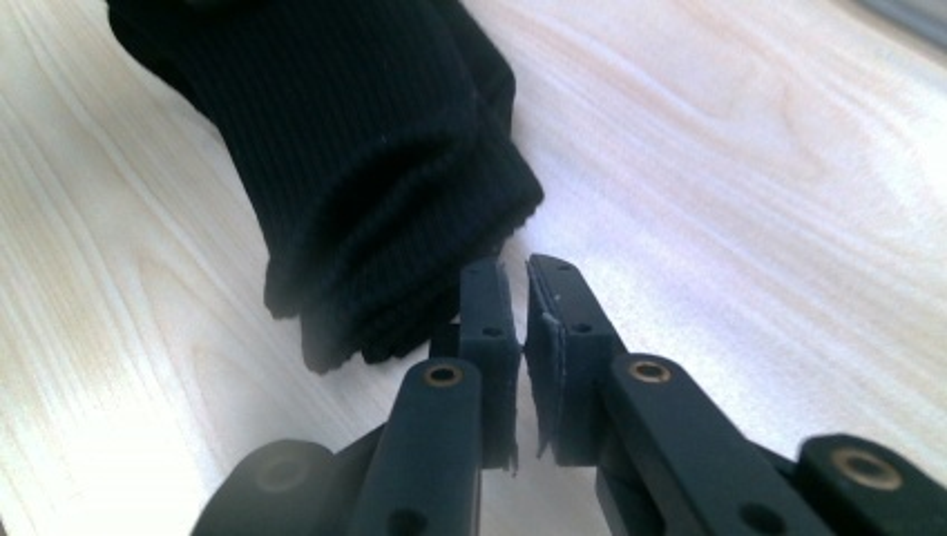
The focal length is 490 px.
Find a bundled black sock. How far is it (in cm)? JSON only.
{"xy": [340, 94], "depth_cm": 13.4}
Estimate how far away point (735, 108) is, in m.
0.145
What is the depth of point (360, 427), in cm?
13.2
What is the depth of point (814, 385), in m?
0.119
